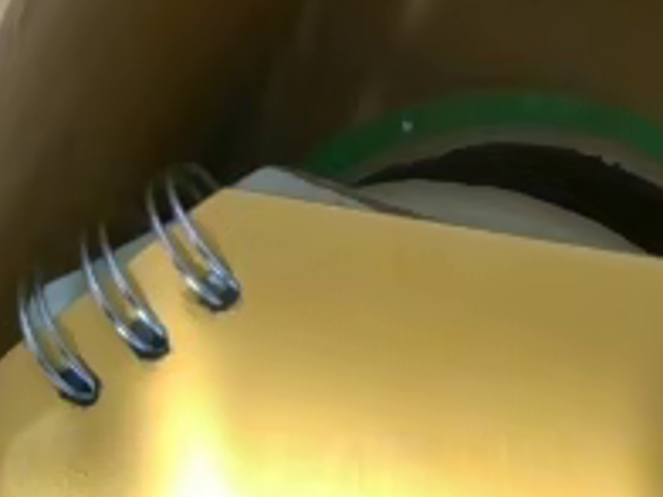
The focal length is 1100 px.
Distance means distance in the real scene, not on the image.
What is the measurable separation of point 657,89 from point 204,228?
10.5 cm

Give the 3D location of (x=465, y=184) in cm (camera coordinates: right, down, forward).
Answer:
(1.6, -0.8, 13.4)

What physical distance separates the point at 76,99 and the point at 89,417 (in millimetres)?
33

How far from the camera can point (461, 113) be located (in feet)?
0.456

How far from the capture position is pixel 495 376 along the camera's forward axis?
0.322 feet

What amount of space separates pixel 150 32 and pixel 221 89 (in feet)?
0.145

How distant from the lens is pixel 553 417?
9.7cm

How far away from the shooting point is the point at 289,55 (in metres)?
0.189

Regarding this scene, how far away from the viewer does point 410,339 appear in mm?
99

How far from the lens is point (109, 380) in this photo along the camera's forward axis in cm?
10.4

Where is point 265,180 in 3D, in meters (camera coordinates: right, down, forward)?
(-0.007, -0.007, 0.110)

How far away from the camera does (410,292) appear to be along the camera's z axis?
100 mm

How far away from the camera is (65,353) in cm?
10.5

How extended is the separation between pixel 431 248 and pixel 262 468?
0.98 inches

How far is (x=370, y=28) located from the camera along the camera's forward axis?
0.186m

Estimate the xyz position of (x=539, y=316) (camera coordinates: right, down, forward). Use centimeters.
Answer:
(1.9, 0.6, 9.8)

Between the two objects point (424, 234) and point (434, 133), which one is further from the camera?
point (434, 133)

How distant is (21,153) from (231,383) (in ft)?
0.102

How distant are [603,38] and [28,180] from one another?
105 mm

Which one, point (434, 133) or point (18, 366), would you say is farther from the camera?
point (434, 133)
